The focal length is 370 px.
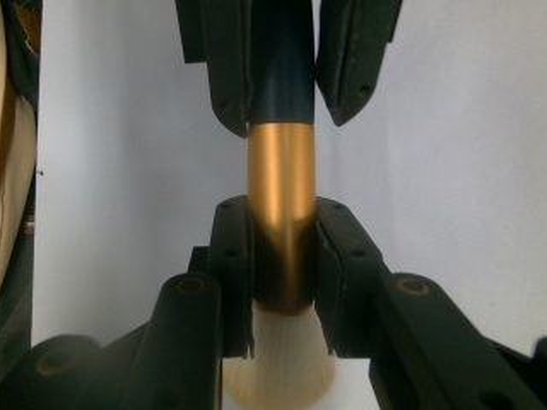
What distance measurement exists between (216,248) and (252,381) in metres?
0.031

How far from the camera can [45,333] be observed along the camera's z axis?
0.146 m

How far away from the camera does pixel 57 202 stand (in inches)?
5.77

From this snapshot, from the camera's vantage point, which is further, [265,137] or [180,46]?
[180,46]

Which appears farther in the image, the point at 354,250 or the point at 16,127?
the point at 16,127

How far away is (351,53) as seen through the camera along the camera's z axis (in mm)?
86

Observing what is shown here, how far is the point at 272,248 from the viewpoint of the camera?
7.9cm

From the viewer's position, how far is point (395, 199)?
14.5cm

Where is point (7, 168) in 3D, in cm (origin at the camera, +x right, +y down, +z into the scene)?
(-16.8, -2.3, 22.2)

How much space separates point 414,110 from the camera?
0.146 meters

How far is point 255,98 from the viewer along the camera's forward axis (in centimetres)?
7.9

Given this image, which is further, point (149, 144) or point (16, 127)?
point (16, 127)

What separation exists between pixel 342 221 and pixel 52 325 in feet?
0.432

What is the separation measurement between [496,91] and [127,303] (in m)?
0.165

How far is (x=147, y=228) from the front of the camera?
0.146 meters

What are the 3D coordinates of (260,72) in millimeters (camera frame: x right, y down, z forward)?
(-3, -28, 78)

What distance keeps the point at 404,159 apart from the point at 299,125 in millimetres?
80

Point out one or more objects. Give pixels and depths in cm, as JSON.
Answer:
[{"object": "gold ferrule", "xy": [281, 163], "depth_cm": 7.8}]
